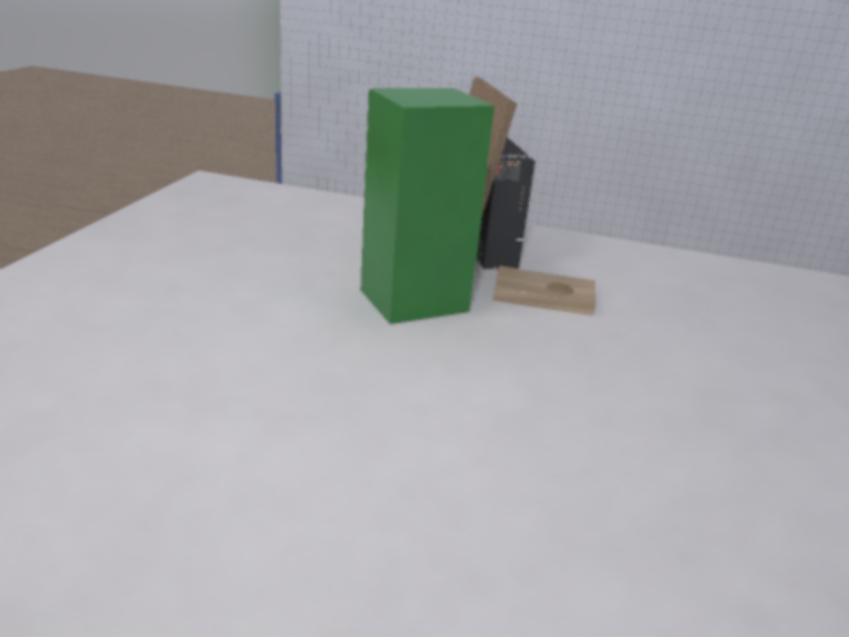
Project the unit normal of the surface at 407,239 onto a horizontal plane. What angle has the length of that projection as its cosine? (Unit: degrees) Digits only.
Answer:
0
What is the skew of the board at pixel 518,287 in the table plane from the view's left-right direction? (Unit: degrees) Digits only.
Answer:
11
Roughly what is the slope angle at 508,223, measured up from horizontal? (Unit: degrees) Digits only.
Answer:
90
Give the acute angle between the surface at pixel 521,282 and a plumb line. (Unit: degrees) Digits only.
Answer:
89
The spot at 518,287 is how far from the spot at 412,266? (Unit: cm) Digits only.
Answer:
13.2
